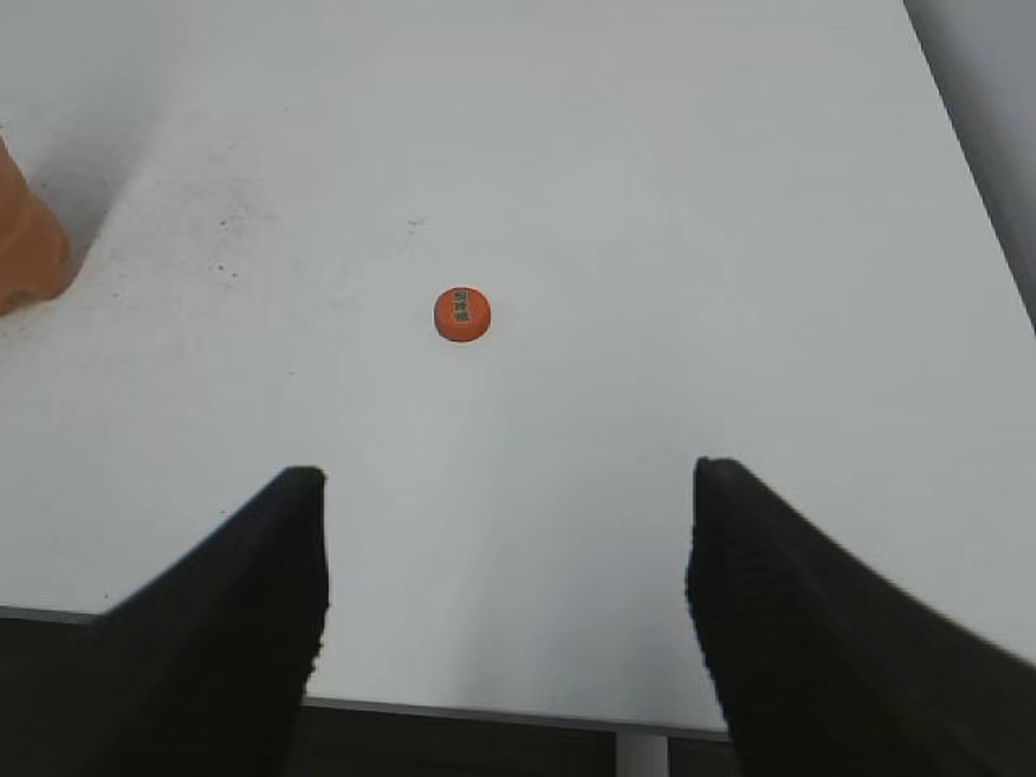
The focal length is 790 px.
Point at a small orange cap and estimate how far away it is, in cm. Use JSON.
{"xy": [462, 308], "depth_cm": 40.7}
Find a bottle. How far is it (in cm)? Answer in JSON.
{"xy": [34, 242], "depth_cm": 39.9}
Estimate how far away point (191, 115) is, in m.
0.509
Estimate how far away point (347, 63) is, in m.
0.548
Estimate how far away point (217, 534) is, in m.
0.096
